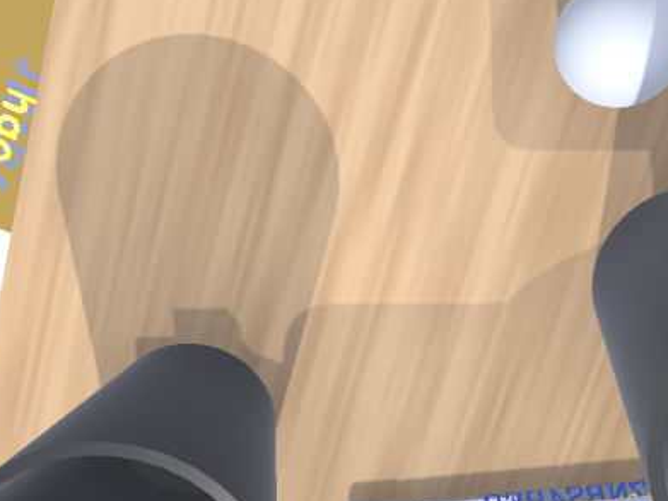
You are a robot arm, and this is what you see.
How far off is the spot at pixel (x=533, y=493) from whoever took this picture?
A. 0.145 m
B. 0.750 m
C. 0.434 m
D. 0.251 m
D
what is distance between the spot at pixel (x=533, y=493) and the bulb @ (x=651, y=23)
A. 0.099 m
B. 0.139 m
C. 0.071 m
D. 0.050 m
B
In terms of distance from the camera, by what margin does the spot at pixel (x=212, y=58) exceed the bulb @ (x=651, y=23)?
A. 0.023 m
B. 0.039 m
B
